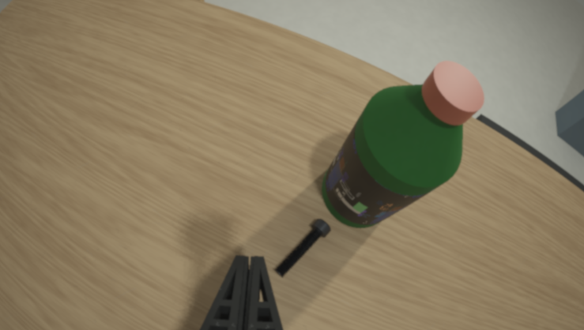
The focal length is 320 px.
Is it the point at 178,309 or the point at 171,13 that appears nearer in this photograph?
the point at 178,309

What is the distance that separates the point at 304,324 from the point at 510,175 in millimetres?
288

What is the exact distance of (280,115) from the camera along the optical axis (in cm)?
30.6

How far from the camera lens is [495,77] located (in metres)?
1.63

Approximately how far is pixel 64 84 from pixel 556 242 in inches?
24.45

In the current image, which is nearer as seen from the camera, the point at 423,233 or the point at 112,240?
the point at 112,240

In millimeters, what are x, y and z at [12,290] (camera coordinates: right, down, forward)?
(-265, 121, 202)

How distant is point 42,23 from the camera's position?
12.77 inches

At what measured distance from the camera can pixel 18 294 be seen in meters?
0.20

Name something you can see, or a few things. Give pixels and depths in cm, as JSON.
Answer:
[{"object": "bolt", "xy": [303, 246], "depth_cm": 24.9}, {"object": "bottle", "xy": [401, 146], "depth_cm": 16.0}]

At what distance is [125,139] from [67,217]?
9.4 centimetres

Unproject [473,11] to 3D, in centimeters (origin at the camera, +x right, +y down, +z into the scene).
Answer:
(134.6, -112.9, 189.0)

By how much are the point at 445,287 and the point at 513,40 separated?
95.57 inches

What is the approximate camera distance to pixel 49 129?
0.27 metres

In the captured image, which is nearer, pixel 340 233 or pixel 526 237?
pixel 340 233

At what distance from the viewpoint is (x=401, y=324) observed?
0.798 ft

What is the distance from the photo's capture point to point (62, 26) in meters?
0.32

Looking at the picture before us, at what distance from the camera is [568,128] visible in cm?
145.1
